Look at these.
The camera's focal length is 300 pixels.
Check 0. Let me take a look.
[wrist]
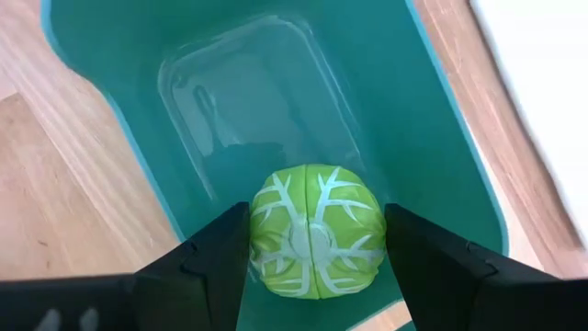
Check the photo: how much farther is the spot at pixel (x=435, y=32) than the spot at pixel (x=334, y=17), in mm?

23 millimetres

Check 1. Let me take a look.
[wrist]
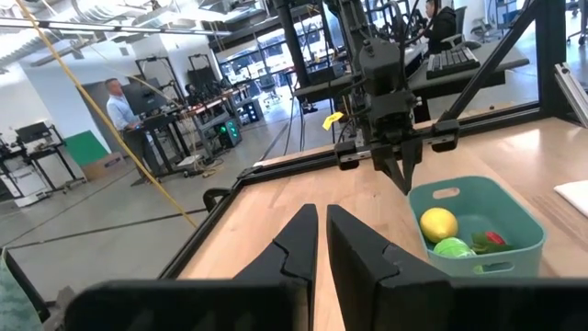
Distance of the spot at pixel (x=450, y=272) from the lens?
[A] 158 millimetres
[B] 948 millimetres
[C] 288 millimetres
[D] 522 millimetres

[C] 288 millimetres

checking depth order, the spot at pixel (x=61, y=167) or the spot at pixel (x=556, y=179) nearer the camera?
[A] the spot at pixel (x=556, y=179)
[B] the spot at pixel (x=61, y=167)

[A] the spot at pixel (x=556, y=179)

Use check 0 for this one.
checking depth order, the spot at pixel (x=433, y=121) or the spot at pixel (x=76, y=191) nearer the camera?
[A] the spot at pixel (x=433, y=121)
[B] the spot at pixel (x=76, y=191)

[A] the spot at pixel (x=433, y=121)

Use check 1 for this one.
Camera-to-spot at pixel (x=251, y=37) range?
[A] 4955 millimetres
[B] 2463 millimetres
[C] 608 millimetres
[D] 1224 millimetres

[A] 4955 millimetres

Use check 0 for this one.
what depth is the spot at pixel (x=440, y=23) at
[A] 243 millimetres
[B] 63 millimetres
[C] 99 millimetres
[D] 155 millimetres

[D] 155 millimetres

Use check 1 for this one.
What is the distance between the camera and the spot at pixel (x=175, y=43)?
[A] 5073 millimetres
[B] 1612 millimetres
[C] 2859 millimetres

[A] 5073 millimetres

